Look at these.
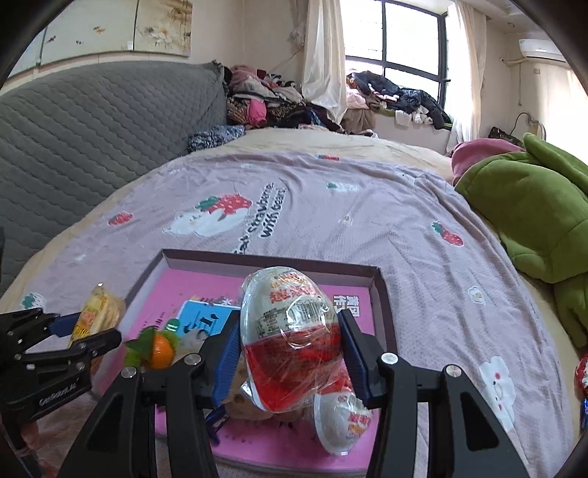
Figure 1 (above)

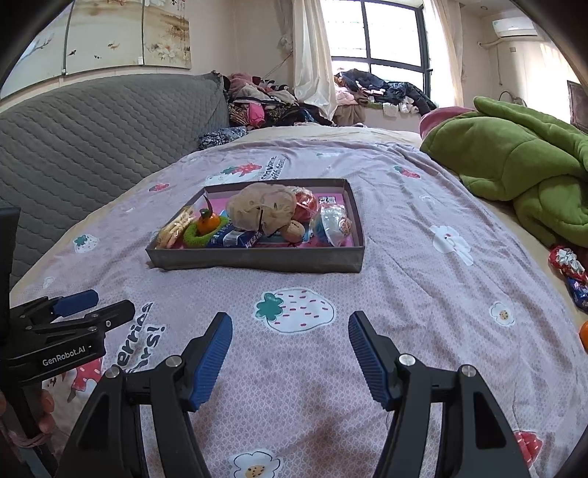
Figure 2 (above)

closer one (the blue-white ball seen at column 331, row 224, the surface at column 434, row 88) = blue-white ball seen at column 331, row 224
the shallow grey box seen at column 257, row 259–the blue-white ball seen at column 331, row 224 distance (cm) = 9.7
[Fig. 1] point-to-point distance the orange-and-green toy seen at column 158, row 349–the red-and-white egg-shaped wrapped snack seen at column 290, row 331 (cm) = 15.8
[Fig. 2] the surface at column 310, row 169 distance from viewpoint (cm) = 56.1
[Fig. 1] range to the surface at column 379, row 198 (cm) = 46.5
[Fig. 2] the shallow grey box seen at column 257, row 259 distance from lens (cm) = 26.5
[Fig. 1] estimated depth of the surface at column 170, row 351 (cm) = 18.1
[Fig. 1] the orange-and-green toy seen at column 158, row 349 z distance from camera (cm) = 17.2
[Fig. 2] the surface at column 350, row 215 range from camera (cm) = 34.7
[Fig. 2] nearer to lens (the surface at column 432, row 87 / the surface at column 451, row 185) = surface at column 451, row 185
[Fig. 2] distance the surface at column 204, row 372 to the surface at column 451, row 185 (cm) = 57.1
